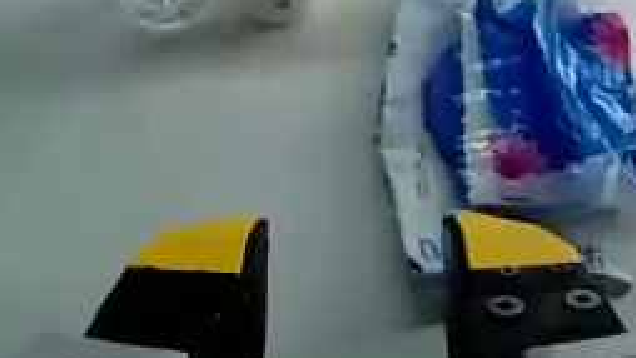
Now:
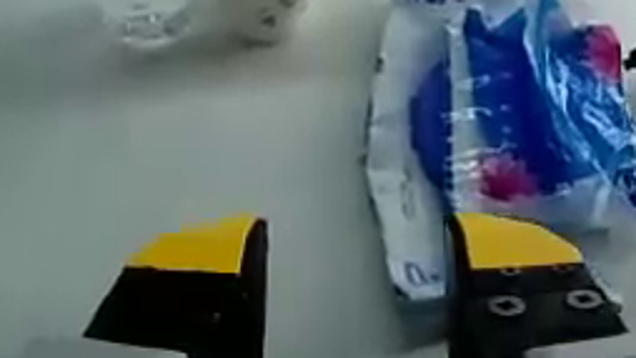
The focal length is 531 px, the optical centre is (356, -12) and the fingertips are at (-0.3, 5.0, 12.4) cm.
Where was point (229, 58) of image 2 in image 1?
[243, 41]
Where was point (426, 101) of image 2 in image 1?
[439, 83]
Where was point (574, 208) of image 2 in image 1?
[584, 186]
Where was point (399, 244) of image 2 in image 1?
[412, 221]
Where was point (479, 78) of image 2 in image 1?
[490, 62]
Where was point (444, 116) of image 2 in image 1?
[456, 98]
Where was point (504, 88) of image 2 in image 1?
[514, 72]
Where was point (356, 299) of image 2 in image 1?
[368, 280]
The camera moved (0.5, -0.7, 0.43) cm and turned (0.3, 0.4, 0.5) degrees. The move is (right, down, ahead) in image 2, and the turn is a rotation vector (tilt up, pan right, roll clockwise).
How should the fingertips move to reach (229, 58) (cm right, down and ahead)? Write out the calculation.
In image 1: (243, 41)
Lens distortion: too large to triangulate
Depth ≈ 28.1 cm
Right of the camera ≈ -6.9 cm
Down from the camera ≈ 3.8 cm
From the fingertips = (right, down, depth) - fingertips = (-6.9, 3.8, 28.1) - (-0.3, 5.0, 12.4) = (-6.6, -1.2, 15.7) cm
Between the fingers? no
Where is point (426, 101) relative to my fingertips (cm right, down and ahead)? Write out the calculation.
In image 1: (439, 83)
Lens distortion: small
Without the rotation = (439, 83) rotated by (-0.3, -0.4, -0.5) degrees = (436, 85)
Disparity in y = 85 - 101 = -16 px
Pixels from centre = 85 - (-12) = 97 px
Depth = (focal length × move down - pixels from centre × move ahead) / disparity = (531 × (-0.7) - 97 × 0.43) / (-16) = (-371.7 - 41.71) / (-16) = -413.41 / (-16) = 25.8 cm
Right of the camera = (x - centre x) × depth / focal length = (426 - 356) × 25.8 / 531 = 3.4 cm
Down from the camera = (y - centre y) × depth / focal length = (101 - (-12)) × 25.8 / 531 = 5.5 cm
From the fingertips = (right, down, depth) - fingertips = (3.4, 5.5, 25.8) - (-0.3, 5.0, 12.4) = (3.7, 0.5, 13.4) cm
Between the fingers? no
